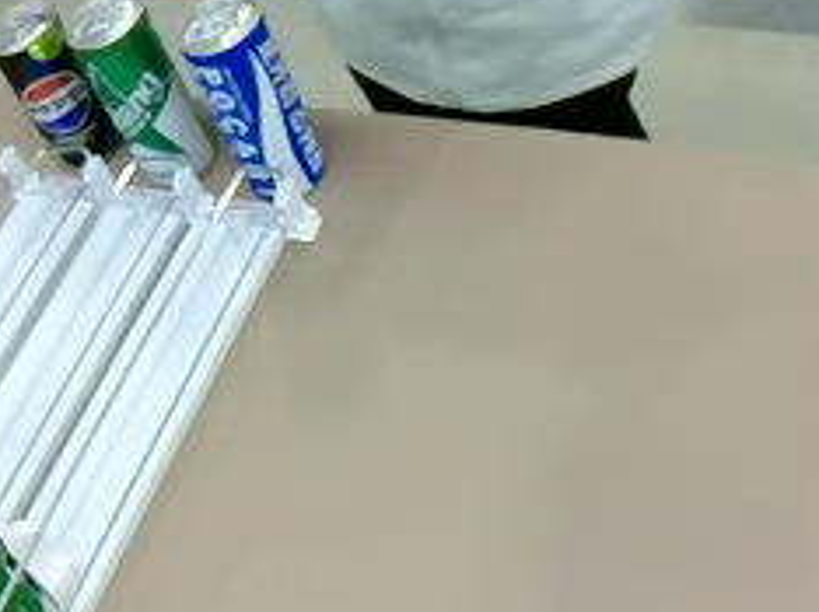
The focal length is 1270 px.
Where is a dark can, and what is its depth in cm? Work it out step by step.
Location: (26, 43)
Edge pixels: (11, 8), (83, 156)
Size in the image = sqrt((83 - 11)**2 + (156 - 8)**2) = 165 px
Real size ~ 11.0 cm
Depth = focal length * real size / size in the image = 1270 * 11.0 / 165 = 84.7 cm
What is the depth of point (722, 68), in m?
2.020
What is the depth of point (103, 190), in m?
0.827
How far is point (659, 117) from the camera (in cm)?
199.6
